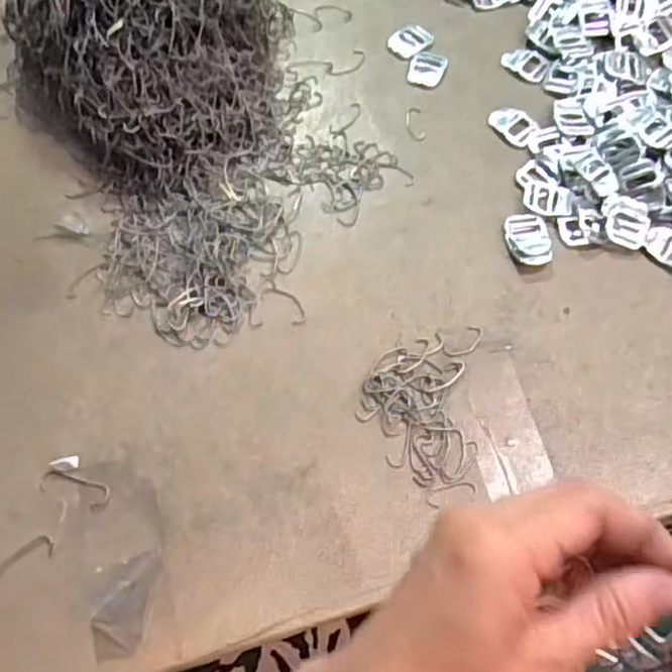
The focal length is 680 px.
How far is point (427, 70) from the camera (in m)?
0.574
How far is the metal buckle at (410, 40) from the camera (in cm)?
59.4
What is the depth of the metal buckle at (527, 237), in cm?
50.1
